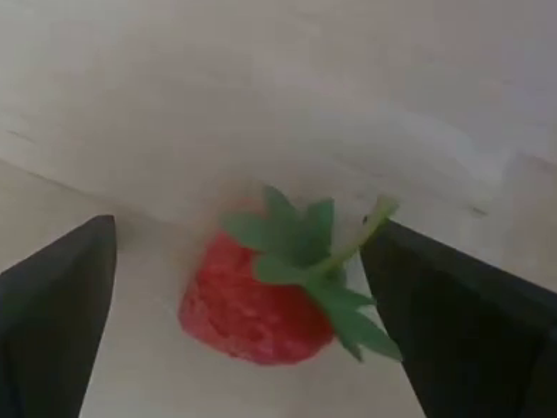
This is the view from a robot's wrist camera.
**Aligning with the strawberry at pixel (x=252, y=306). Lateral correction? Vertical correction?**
left: 1 millimeter, down: 10 millimeters

